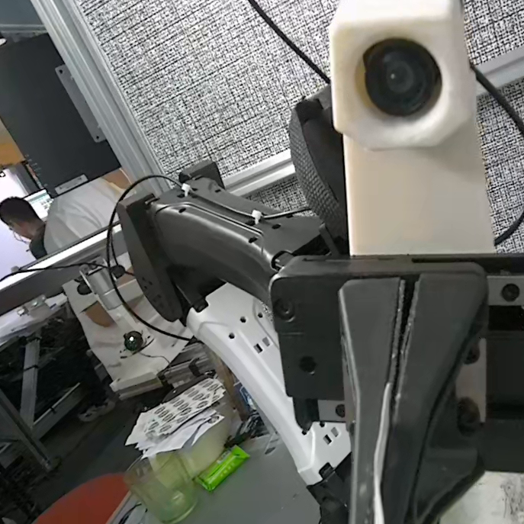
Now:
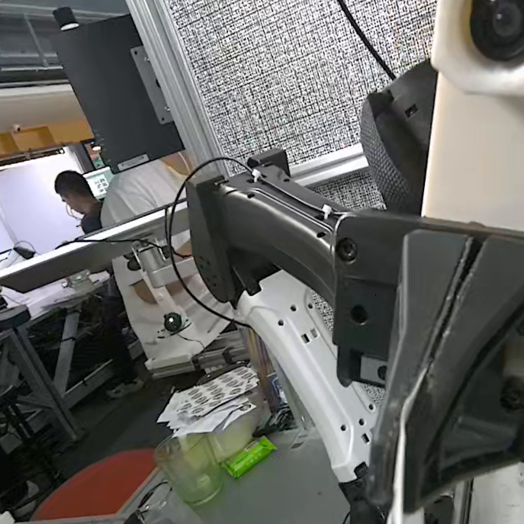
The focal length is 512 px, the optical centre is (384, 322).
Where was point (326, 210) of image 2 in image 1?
[256, 216]
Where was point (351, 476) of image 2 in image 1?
[316, 477]
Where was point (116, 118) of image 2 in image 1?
[47, 140]
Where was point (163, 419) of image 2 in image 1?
[131, 441]
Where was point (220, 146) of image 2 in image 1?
[158, 159]
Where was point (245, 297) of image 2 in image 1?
[193, 314]
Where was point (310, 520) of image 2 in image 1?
out of view
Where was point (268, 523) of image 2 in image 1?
out of view
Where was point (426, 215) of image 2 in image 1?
moved
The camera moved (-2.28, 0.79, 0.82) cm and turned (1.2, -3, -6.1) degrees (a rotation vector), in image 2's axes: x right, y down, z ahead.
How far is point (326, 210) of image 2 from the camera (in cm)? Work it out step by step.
In image 1: (256, 216)
Lens distortion: small, but non-square pixels can throw off triangulation
Depth ≈ 40.8 cm
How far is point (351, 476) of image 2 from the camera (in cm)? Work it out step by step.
In image 1: (316, 477)
Lens distortion: small, but non-square pixels can throw off triangulation
Depth ≈ 48.8 cm
